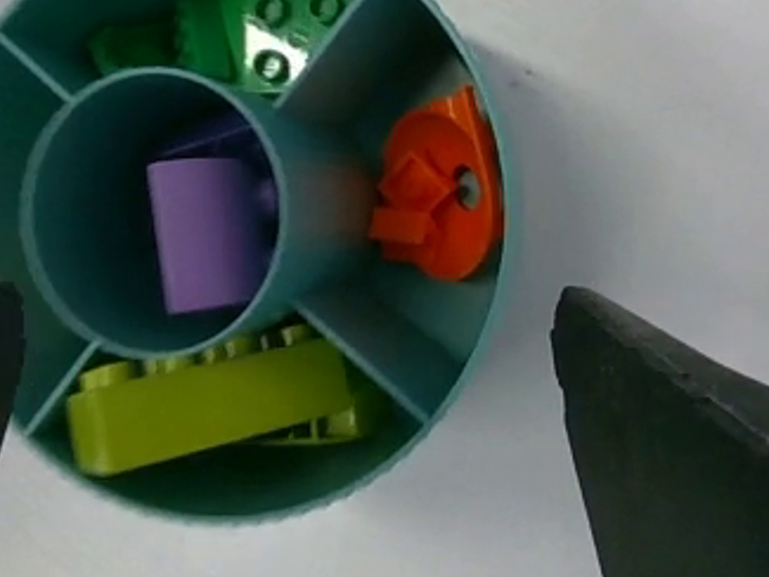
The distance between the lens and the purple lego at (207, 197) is 0.19 m.
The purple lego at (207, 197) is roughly 0.02 m across.
